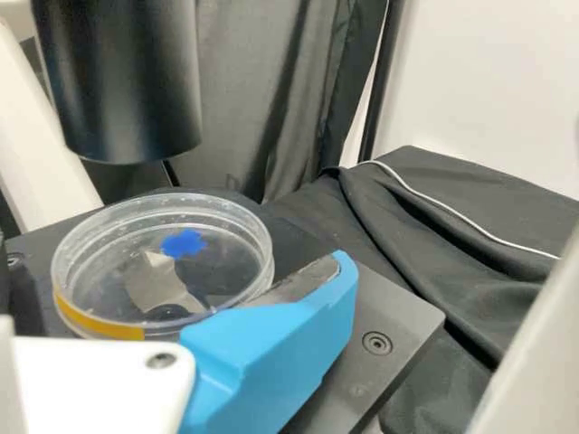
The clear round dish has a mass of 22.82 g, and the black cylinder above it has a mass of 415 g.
Input: Work out how far point column 405, row 95 is from the camera's viewpoint.
Output: 93.6 centimetres
Input: What's the z-distance of point column 24, row 227 from the camera?
Output: 23.2 centimetres
Input: how far is it point column 24, row 227 to point column 506, row 218
Output: 66.9 centimetres
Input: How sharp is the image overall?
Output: The image is a little soft and grainy, without crisp fine detail.
Input: What is the true 3D distance from the brightly lit pale wall at column 470, row 82 to point column 536, row 166?
Output: 21.6 centimetres
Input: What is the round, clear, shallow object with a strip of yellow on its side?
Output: It looks like a petri dish.
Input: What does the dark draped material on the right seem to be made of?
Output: It seems to be made of black fabric.
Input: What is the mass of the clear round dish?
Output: The clear round dish has a mass of 22.82 g.
